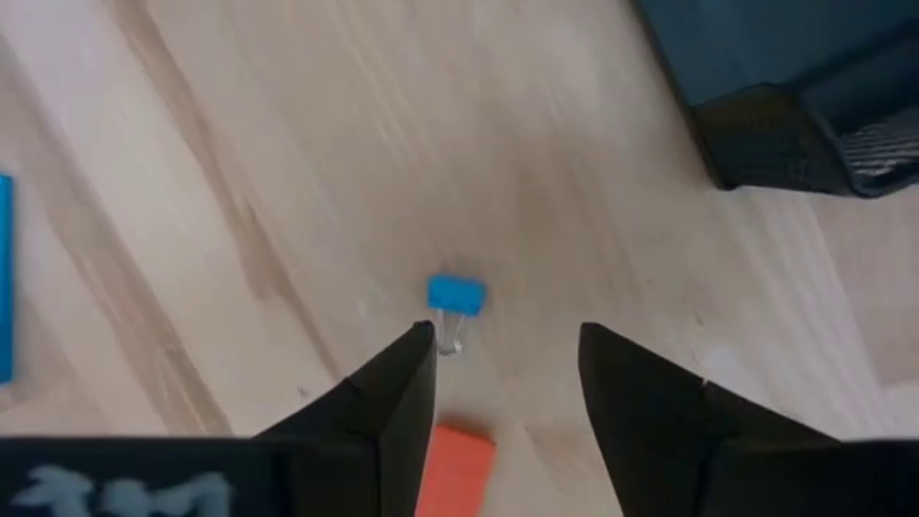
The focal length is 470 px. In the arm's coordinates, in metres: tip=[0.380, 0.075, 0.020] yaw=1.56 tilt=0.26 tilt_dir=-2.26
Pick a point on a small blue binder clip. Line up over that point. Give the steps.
Small blue binder clip: pixel (454, 292)
Spot straight below the gripper: (516, 309)
Offset right in the image ~ -0.017 m
Offset up in the image ~ 0.004 m
Image right, in the arm's axes = (cos(yaw), sin(yaw)) = (cos(1.56), sin(1.56)) = (0.011, 1.000)
Image up, in the arm's axes = (-sin(yaw), cos(yaw)) = (-1.000, 0.011)
Move = offset right * image right + offset up * image up = -0.017 * (0.011, 1.000) + 0.004 * (-1.000, 0.011) = (-0.004, -0.017) m
New position = tip + move = (0.380, 0.075) + (-0.004, -0.017) = (0.376, 0.058) m
Length of the move = sqrt((-0.004)**2 + (-0.017)**2) = 0.017 m
Lined up to begin with (within 0.02 m)? 0.017 < 0.02, so yes
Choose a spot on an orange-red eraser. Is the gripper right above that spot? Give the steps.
Orange-red eraser: pixel (461, 453)
Spot straight below the gripper: (516, 309)
Offset right in the image ~ -0.014 m
Offset up in the image ~ -0.043 m
Image right, in the arm's axes = (cos(yaw), sin(yaw)) = (cos(1.56), sin(1.56)) = (0.011, 1.000)
Image up, in the arm's axes = (-sin(yaw), cos(yaw)) = (-1.000, 0.011)
Move = offset right * image right + offset up * image up = -0.014 * (0.011, 1.000) + (-0.043) * (-1.000, 0.011) = (0.043, -0.014) m
New position = tip + move = (0.380, 0.075) + (0.043, -0.014) = (0.423, 0.061) m
Length of the move = sqrt(0.043**2 + (-0.014)**2) = 0.045 m
Lined up (within 0.02 m)? 0.045 >= 0.02, so no
